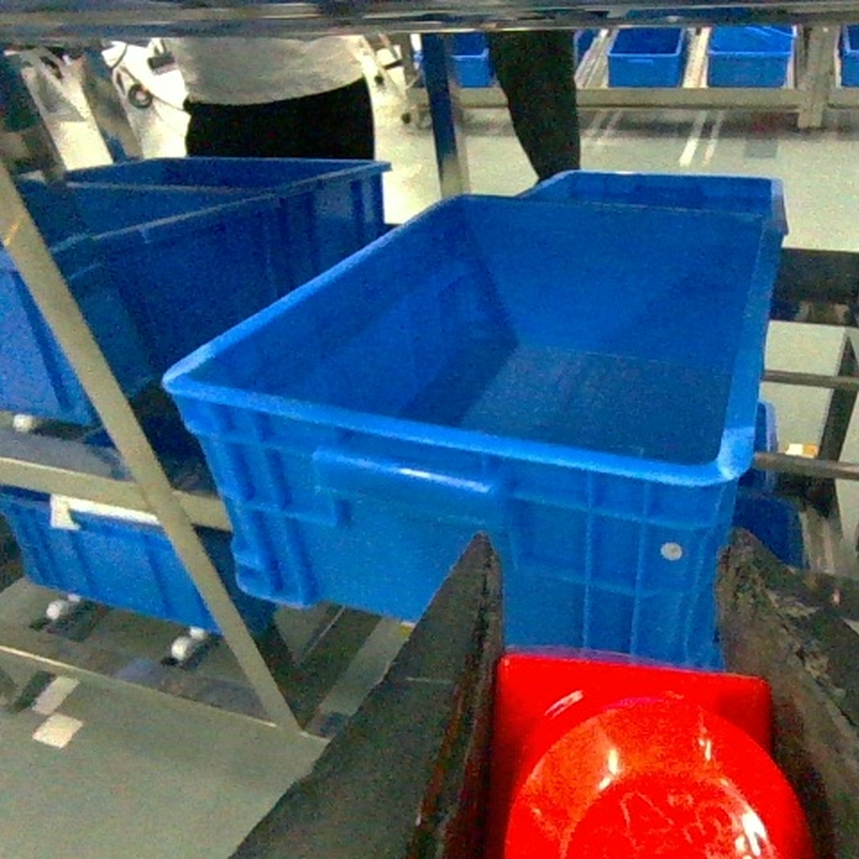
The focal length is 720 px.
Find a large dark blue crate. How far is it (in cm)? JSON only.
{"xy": [530, 376], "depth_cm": 74.2}
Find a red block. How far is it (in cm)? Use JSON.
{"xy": [630, 761], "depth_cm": 6.6}
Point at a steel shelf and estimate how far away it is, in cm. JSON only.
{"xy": [42, 297], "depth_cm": 50.3}
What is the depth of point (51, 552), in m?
1.04
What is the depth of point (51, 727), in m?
1.21
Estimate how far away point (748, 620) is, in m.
0.08
